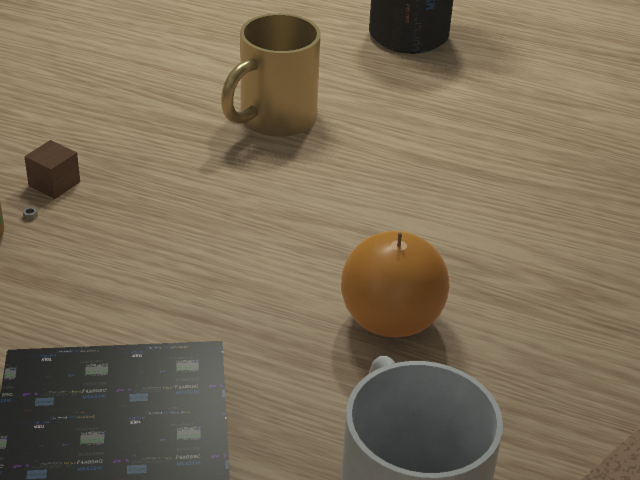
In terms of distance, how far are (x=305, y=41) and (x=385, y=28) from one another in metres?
0.13

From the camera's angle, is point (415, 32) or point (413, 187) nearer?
point (413, 187)

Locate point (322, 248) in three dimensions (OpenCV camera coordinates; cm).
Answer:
(0.2, 0.6, 89.5)

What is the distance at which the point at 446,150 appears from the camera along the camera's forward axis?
1002 millimetres

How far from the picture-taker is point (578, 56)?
1132mm

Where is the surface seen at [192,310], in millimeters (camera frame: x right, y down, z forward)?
(-89, 49, 836)

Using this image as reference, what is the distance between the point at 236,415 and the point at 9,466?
144 mm

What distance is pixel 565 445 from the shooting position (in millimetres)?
752

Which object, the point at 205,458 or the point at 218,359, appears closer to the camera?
the point at 205,458

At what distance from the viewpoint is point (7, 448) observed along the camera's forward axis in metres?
0.71

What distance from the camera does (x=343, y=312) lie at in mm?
840

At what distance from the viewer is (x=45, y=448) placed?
71.0 centimetres

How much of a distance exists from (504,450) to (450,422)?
0.306ft

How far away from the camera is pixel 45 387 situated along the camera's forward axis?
29.45 inches

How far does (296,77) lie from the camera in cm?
97.5

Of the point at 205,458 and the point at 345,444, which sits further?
the point at 205,458

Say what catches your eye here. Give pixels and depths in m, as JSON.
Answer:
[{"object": "mug", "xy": [420, 425], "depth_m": 0.679}]

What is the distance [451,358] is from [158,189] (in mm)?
282
